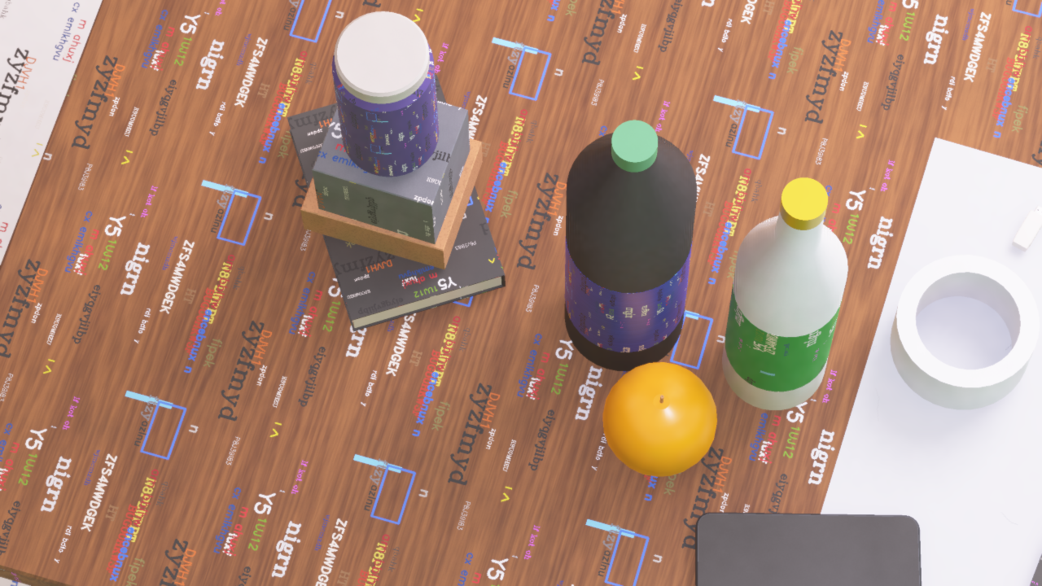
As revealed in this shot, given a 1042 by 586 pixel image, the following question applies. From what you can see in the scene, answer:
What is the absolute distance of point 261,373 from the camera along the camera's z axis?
2316 millimetres

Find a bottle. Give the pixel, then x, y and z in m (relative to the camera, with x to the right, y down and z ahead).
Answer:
(785, 302), at (0.178, 0.006, 2.119)

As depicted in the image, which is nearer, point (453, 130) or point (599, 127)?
point (453, 130)

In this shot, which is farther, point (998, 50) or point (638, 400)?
point (998, 50)

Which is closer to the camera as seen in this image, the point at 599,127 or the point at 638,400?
the point at 638,400

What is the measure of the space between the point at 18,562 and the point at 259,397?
0.692 feet

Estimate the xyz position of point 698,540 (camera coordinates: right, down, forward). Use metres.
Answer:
(0.127, 0.178, 2.256)

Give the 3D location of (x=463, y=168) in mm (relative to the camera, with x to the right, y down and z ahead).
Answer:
(-42, -91, 2309)

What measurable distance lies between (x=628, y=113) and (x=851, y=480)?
333mm

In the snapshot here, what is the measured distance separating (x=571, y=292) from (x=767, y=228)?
18.1 cm

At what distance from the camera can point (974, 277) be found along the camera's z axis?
7.537 ft

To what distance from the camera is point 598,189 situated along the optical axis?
207.9cm

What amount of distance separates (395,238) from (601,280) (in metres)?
0.20

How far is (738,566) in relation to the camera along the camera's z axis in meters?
2.25

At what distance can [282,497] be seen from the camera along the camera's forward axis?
2.28 m

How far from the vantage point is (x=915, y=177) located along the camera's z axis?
2.37 meters

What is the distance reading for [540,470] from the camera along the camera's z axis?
2286 mm

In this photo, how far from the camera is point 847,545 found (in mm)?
2254
